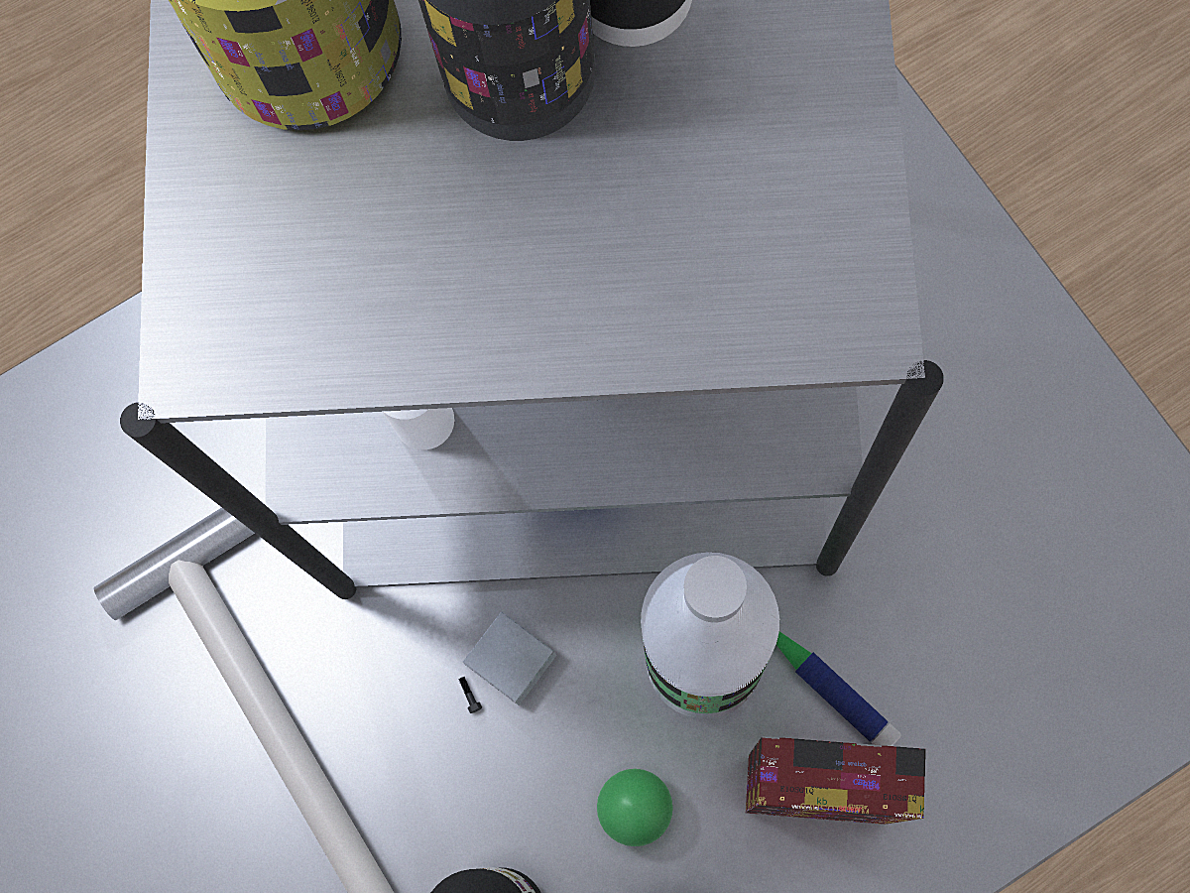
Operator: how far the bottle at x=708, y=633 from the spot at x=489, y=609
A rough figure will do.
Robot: Roughly 29 centimetres in a straight line.
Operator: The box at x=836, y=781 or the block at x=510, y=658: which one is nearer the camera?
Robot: The box is nearer the lens.
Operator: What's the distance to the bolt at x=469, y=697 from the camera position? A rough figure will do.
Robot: 106 centimetres, roughly.
